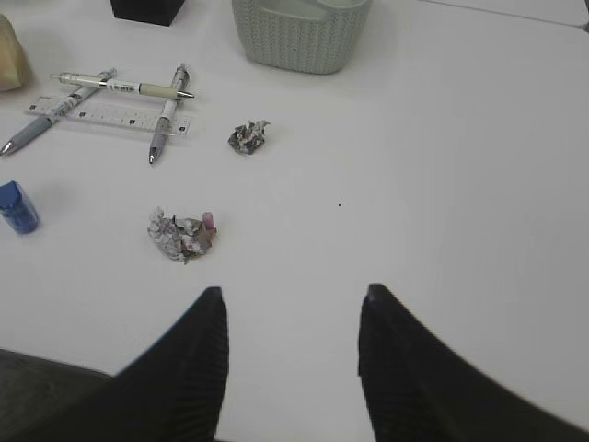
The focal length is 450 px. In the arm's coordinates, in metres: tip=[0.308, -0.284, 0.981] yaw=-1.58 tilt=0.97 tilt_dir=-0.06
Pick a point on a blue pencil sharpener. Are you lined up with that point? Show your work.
Blue pencil sharpener: pixel (17, 209)
Where the gripper would land if lowered vertically: (262, 408)
Gap right in the image ≈ -0.194 m
Gap up in the image ≈ 0.142 m
Image right, in the arm's axes = (cos(yaw), sin(yaw)) = (cos(-1.58), sin(-1.58)) = (-0.009, -1.000)
Image up, in the arm's axes = (-sin(yaw), cos(yaw)) = (1.000, -0.009)
Move = gap right × image right + gap up × image up = -0.194 × (-0.009, -1.000) + 0.142 × (1.000, -0.009) = (0.144, 0.193) m
New position = tip + move = (0.308, -0.284) + (0.144, 0.193) = (0.452, -0.091) m
Length of the move = √(0.144² + 0.193²) = 0.241 m
Lined up (within 0.02 m)? 0.241 ≥ 0.02, so no
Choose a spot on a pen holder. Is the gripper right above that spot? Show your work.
Pen holder: pixel (304, 36)
Where the gripper would land if lowered vertically: (262, 408)
Gap right in the image ≈ 0.035 m
Gap up in the image ≈ 0.356 m
Image right, in the arm's axes = (cos(yaw), sin(yaw)) = (cos(-1.58), sin(-1.58)) = (-0.009, -1.000)
Image up, in the arm's axes = (-sin(yaw), cos(yaw)) = (1.000, -0.009)
Move = gap right × image right + gap up × image up = 0.035 × (-0.009, -1.000) + 0.356 × (1.000, -0.009) = (0.356, -0.038) m
New position = tip + move = (0.308, -0.284) + (0.356, -0.038) = (0.664, -0.322) m
Length of the move = √(0.356² + (-0.038)²) = 0.358 m
Lined up (within 0.02 m)? 0.358 ≥ 0.02, so no
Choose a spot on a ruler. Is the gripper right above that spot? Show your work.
Ruler: pixel (90, 112)
Where the gripper would land if lowered vertically: (262, 408)
Gap right in the image ≈ -0.173 m
Gap up in the image ≈ 0.269 m
Image right, in the arm's axes = (cos(yaw), sin(yaw)) = (cos(-1.58), sin(-1.58)) = (-0.009, -1.000)
Image up, in the arm's axes = (-sin(yaw), cos(yaw)) = (1.000, -0.009)
Move = gap right × image right + gap up × image up = -0.173 × (-0.009, -1.000) + 0.269 × (1.000, -0.009) = (0.271, 0.171) m
New position = tip + move = (0.308, -0.284) + (0.271, 0.171) = (0.579, -0.113) m
Length of the move = √(0.271² + 0.171²) = 0.320 m
Lined up (within 0.02 m)? 0.320 ≥ 0.02, so no
